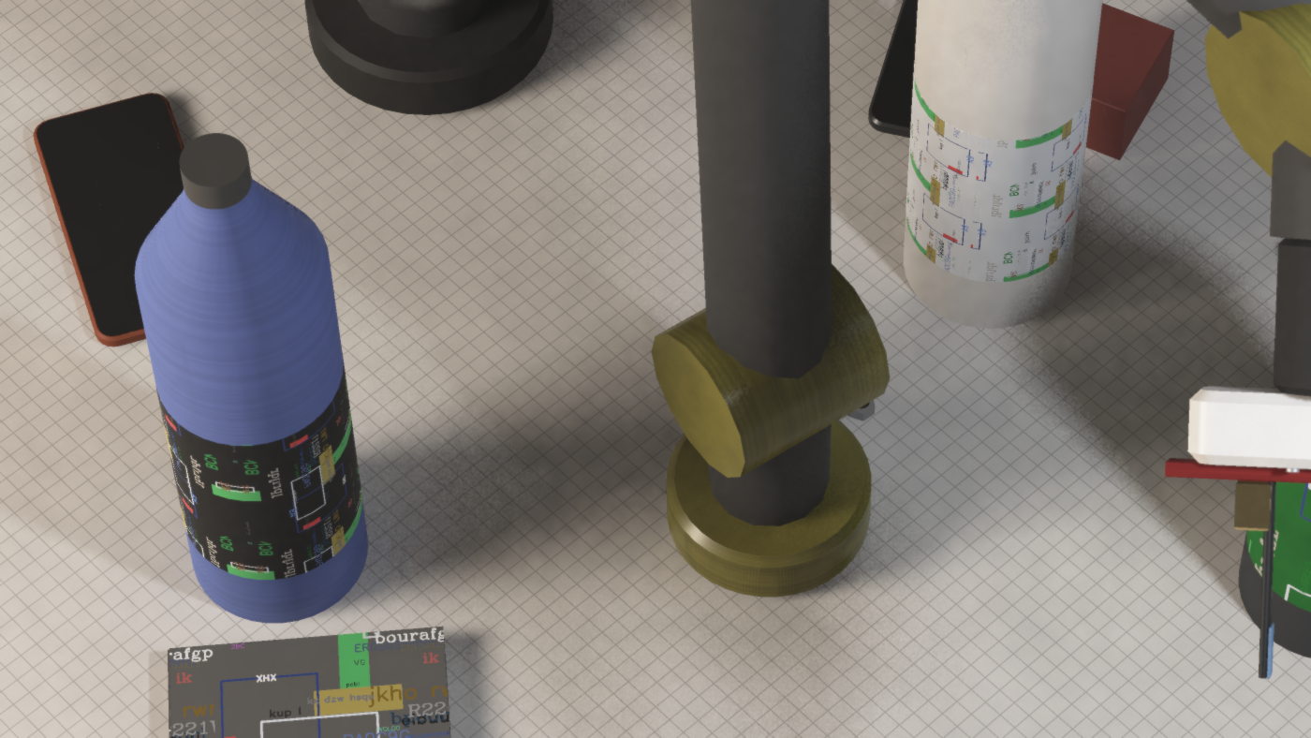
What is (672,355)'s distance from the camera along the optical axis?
1875mm

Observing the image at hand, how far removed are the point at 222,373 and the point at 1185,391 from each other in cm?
52.5

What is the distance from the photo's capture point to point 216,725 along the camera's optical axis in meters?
1.919

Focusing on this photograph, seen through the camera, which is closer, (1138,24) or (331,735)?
(331,735)

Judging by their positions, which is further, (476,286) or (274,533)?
(476,286)

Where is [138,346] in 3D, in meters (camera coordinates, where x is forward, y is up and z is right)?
(2.065, 0.012, -0.267)

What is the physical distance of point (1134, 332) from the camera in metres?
2.060

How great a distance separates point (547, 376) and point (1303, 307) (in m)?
0.621

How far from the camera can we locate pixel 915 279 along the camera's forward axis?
2068 mm

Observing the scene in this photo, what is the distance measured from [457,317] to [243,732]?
0.272 m

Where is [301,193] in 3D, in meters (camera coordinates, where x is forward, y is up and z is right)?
(2.121, 0.093, -0.188)

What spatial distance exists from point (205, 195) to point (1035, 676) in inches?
19.18

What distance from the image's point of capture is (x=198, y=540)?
1.933 metres

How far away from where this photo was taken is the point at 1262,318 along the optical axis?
206.4 centimetres

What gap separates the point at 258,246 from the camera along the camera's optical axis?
1.761m

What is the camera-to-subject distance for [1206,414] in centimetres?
152.1

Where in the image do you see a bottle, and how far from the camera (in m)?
(253,391), 1.806 m
